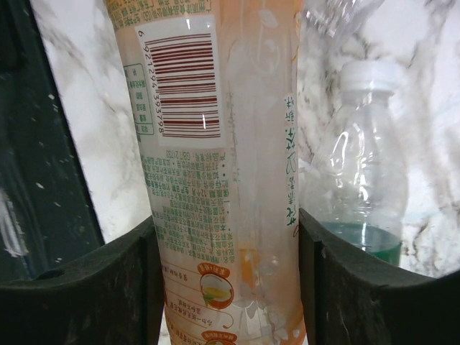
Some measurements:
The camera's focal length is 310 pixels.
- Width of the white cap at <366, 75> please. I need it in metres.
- 0.017 m.
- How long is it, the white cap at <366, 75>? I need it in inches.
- 1.2 in.
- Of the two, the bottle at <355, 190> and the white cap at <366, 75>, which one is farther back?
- The bottle.
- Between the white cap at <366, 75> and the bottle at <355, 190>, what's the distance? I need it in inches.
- 3.4 in.
